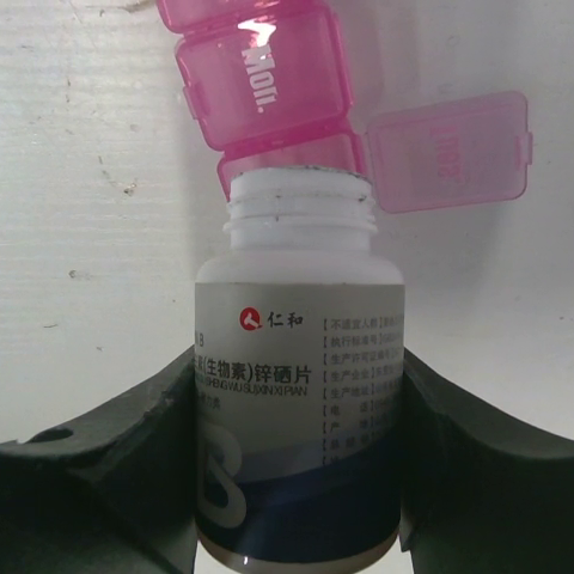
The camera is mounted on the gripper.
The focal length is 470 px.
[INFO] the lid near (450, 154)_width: 2.6 cm
